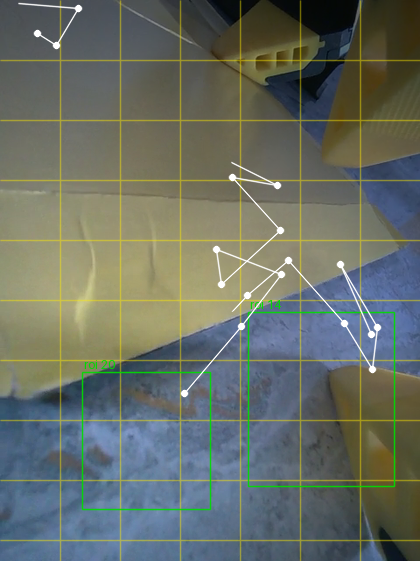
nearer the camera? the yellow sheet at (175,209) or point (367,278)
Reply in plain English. Looks like the yellow sheet at (175,209).
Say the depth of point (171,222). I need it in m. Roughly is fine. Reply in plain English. That's 0.09 metres.
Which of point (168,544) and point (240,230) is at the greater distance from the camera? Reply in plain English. I think point (240,230).
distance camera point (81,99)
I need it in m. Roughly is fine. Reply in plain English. Around 0.10 metres.
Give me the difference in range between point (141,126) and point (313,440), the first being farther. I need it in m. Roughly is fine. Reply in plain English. 0.04 metres, approximately.
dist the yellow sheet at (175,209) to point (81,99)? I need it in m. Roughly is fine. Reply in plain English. Somewhere around 0.04 metres.
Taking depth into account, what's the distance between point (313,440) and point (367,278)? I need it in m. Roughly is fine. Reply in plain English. About 0.09 metres.
